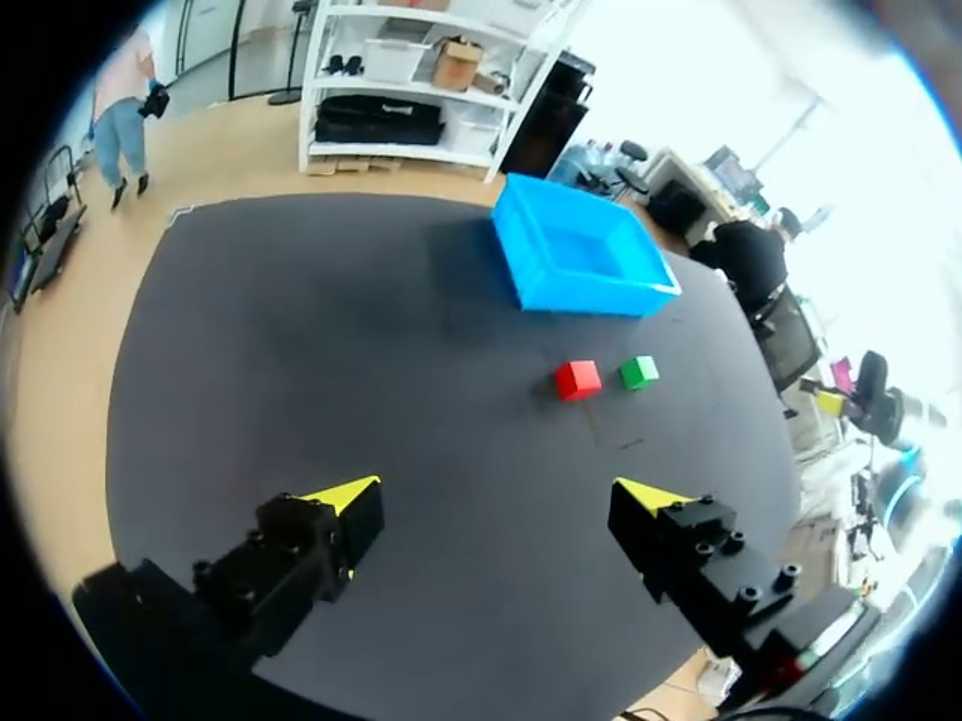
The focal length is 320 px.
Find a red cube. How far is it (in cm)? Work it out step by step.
Pixel: (579, 382)
Opposite edges: (558, 385), (597, 374)
Span in pixels = √((597 - 558)² + (385 - 374)²) = 41 px
True span ≈ 4.0 cm
Distance from the camera = focal length × true span / span in pixels = 320 × 4.0 / 41 = 31.2 cm
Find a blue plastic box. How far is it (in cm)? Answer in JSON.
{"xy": [579, 251], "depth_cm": 42.4}
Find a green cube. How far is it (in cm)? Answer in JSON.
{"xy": [639, 371], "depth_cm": 33.1}
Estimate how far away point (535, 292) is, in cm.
31.0
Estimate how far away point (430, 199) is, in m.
0.371
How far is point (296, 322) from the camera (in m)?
0.237
